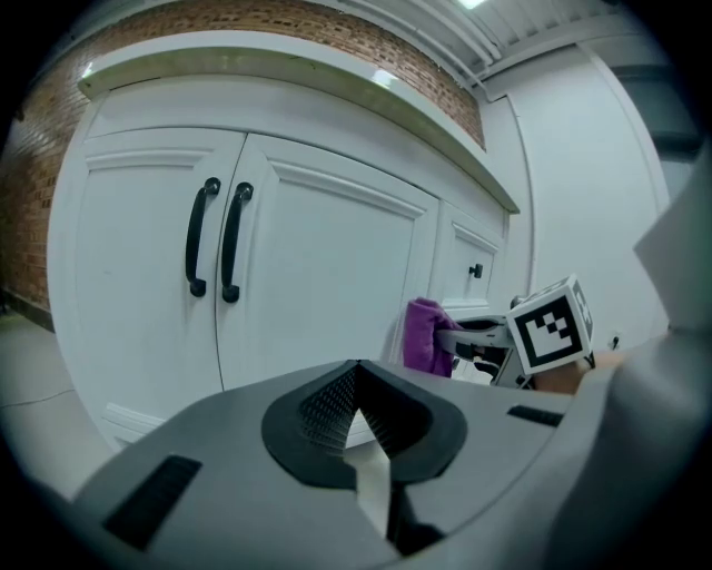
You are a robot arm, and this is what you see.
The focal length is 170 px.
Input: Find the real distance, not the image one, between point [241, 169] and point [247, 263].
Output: 9.9 cm
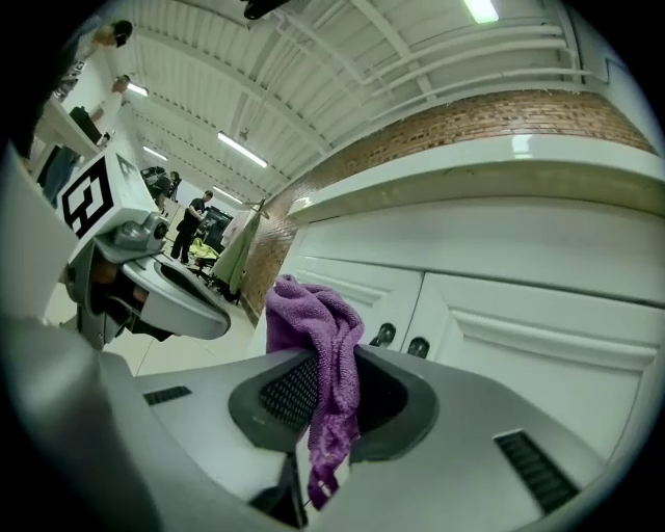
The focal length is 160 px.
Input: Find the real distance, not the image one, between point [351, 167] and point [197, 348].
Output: 187.4 cm
